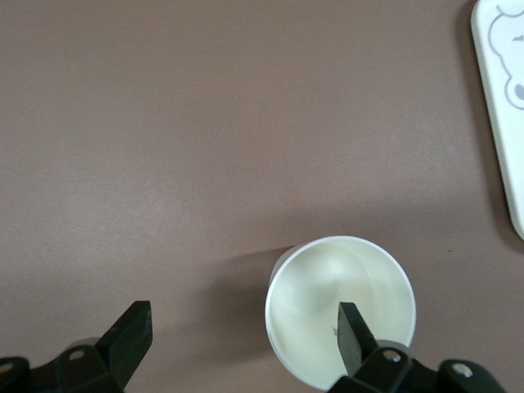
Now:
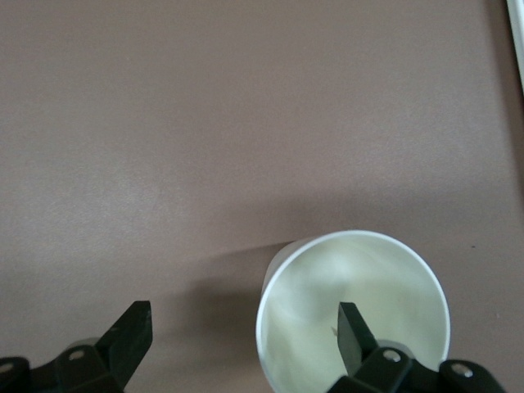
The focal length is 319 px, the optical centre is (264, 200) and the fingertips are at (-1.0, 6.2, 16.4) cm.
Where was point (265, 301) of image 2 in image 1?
[271, 296]
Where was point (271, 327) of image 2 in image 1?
[276, 316]
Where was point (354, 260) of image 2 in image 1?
[345, 262]
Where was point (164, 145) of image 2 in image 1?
[186, 165]
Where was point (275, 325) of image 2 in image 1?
[280, 315]
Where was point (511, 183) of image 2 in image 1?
[482, 196]
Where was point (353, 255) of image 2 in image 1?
[344, 258]
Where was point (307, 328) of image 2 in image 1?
[306, 320]
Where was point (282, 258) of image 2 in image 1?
[283, 259]
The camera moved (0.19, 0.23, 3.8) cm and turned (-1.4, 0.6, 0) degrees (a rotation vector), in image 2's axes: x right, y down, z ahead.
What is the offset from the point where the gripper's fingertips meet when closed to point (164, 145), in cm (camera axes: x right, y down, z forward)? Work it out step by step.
In image 1: (186, 165)
Lens distortion: small
Corrected for the turn = (186, 165) rotated by (1.4, -0.6, 0) degrees = (182, 157)
Parallax in x = 182 - 164 = 18 px
Pixels from centre = 182 - 264 = -82 px
Depth = (focal length * move right - pixels from centre * move ahead) / parallax = (319 * 0.19 - (-82) * 3.8) / 18 = (60.61 - (-311.6)) / 18 = 372.21 / 18 = 20.7 cm
Right of the camera = (x - centre x) * depth / focal length = (164 - 264) * 20.7 / 319 = -6.5 cm
Down from the camera = (y - centre y) * depth / focal length = (145 - 200) * 20.7 / 319 = -3.6 cm
From the fingertips = (right, down, depth) - fingertips = (-6.5, -3.6, 20.7) - (-1.0, 6.2, 16.4) = (-5.5, -9.8, 4.3) cm
Is that point where the fingertips would close? no
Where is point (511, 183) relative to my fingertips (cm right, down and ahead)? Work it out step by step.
In image 1: (482, 196)
Lens distortion: small
Corrected for the turn = (482, 196) rotated by (1.4, -0.6, 0) degrees = (477, 188)
Parallax in x = 477 - 511 = -34 px
Pixels from centre = 477 - 264 = 213 px
Depth = (focal length * move right - pixels from centre * move ahead) / parallax = (319 * 0.19 - 213 * 3.8) / (-34) = (60.61 - 809.4) / (-34) = -748.79 / (-34) = 22.0 cm
Right of the camera ~ 17.3 cm
Down from the camera ~ -1.1 cm
From the fingertips = (right, down, depth) - fingertips = (17.3, -1.1, 22.0) - (-1.0, 6.2, 16.4) = (18.3, -7.3, 5.6) cm
Is that point where the fingertips would close? no
